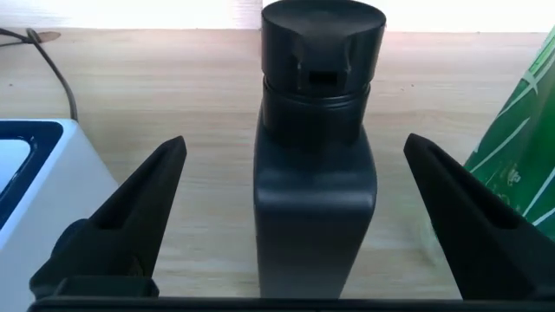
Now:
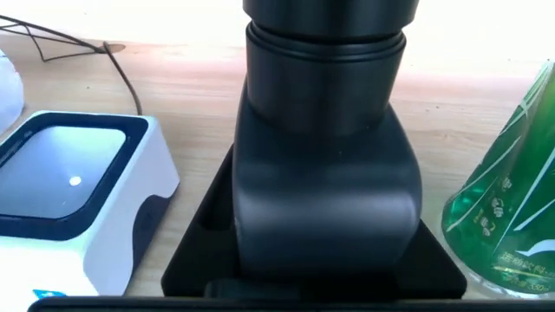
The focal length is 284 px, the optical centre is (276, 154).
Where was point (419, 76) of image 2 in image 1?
[392, 52]
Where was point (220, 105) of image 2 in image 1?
[176, 98]
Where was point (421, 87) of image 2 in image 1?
[394, 64]
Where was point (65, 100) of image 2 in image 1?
out of view
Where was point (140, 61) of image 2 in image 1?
[77, 51]
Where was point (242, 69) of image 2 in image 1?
[198, 55]
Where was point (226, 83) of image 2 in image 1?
[180, 71]
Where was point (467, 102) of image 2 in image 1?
[443, 79]
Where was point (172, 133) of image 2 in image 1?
[114, 133]
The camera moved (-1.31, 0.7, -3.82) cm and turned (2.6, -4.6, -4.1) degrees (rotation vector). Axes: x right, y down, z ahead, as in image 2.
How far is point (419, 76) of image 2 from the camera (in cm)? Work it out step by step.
Same point in image 1: (392, 52)
Lens distortion: small
Without the rotation = (392, 52) rotated by (-2.6, 4.6, 4.1) degrees = (424, 72)
Disparity in x = 424 - 419 = 5 px, too small to triangulate
Depth ≈ 43.0 cm
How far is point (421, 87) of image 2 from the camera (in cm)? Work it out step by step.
Same point in image 1: (394, 64)
Lens distortion: small
Without the rotation = (394, 64) rotated by (-2.6, 4.6, 4.1) degrees = (426, 84)
Disparity in x = 426 - 421 = 5 px, too small to triangulate
Depth ≈ 41.0 cm
